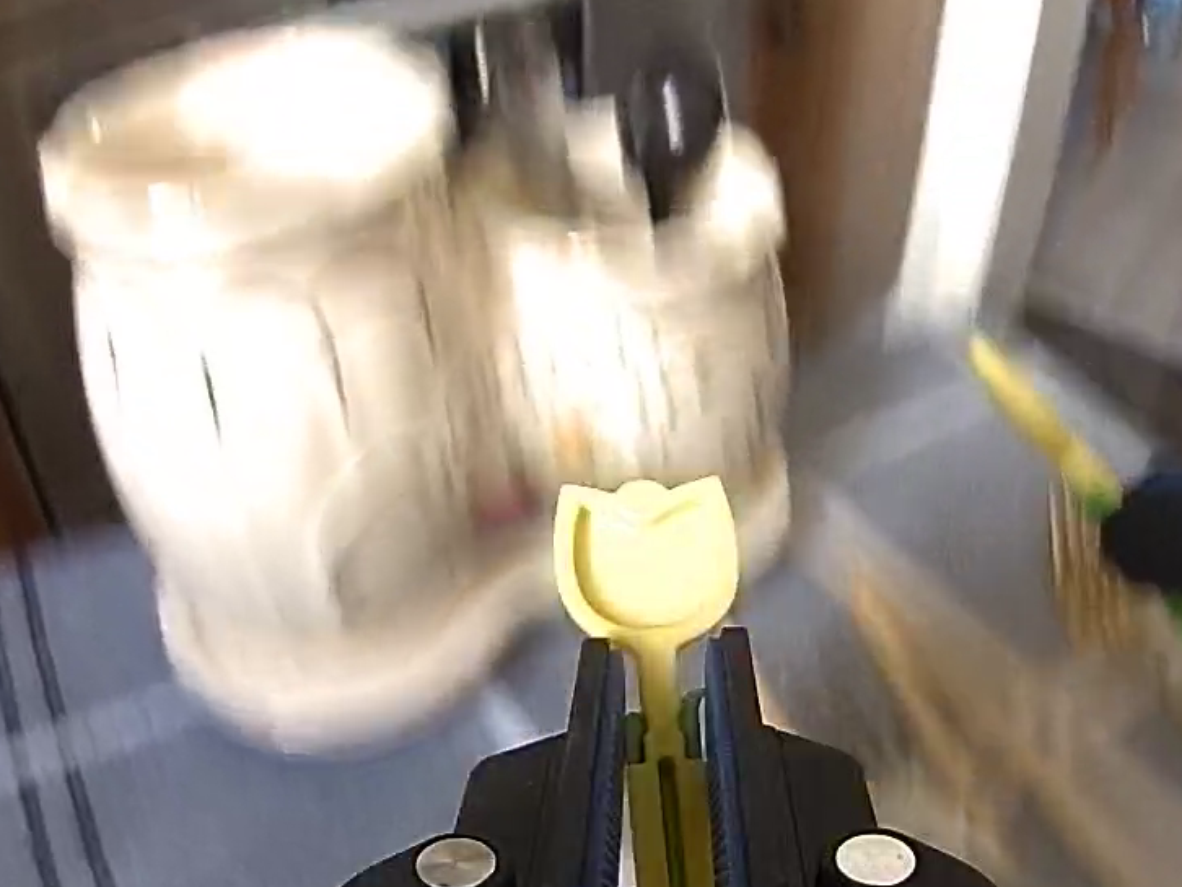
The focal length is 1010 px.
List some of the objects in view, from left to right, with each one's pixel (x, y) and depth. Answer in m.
white ceramic jar: [282, 365], 0.171 m
white ceramic jar: [624, 347], 0.220 m

